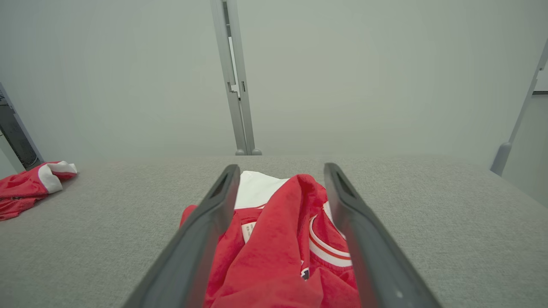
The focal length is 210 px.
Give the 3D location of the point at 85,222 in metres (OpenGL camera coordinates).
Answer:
(-0.290, -0.106, -0.315)

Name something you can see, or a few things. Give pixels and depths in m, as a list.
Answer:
- shirt (278,239): 0.203 m

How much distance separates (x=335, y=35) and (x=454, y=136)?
1.798 feet

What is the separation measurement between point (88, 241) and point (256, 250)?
10.08 inches

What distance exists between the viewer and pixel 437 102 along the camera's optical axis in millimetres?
687

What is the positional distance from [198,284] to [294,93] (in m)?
0.71

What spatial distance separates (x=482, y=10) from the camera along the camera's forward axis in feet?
1.85

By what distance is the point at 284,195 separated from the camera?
23.4 centimetres

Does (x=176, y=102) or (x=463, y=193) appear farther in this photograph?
(x=176, y=102)

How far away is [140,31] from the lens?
0.69 meters

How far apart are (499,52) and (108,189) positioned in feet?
3.58

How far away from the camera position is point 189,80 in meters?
0.75

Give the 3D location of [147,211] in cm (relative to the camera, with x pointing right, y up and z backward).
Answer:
(-19.6, -9.1, -32.5)

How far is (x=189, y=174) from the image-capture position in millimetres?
425

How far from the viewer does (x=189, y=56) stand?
71.0 cm

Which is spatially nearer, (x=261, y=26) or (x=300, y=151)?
(x=261, y=26)

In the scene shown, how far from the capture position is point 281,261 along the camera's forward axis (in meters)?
0.19

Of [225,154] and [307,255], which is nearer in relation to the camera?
[307,255]
